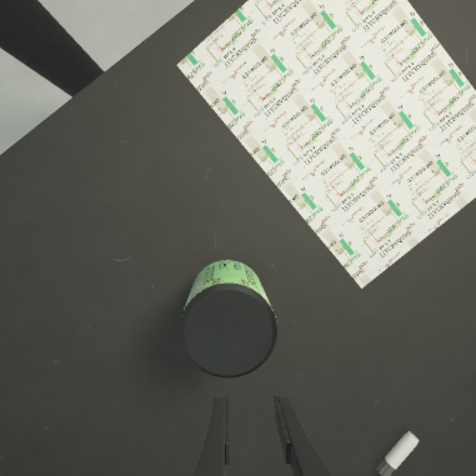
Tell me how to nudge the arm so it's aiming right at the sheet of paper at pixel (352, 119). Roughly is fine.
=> Right 12 cm / up 17 cm
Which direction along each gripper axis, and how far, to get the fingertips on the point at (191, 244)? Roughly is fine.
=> Left 5 cm / up 5 cm / forward 22 cm
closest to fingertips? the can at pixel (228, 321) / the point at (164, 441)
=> The can at pixel (228, 321)
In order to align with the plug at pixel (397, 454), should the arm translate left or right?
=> Right
